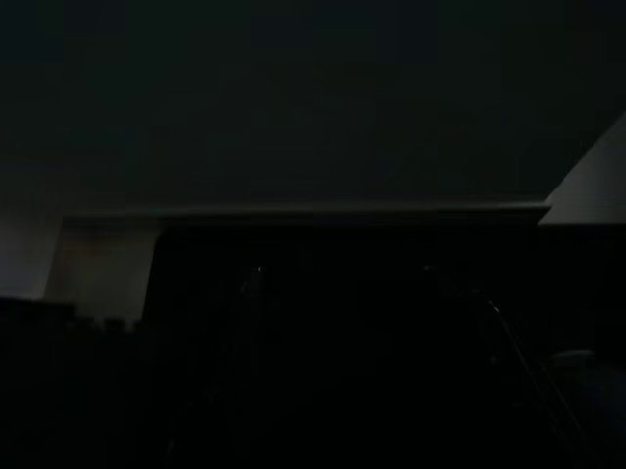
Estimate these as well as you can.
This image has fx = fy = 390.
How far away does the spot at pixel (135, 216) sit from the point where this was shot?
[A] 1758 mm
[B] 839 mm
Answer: [B] 839 mm
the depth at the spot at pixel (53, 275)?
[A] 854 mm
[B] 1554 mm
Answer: [A] 854 mm
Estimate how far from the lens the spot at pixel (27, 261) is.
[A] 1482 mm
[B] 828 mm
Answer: [B] 828 mm
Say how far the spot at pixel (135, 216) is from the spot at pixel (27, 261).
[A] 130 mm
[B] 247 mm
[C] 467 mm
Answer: [B] 247 mm
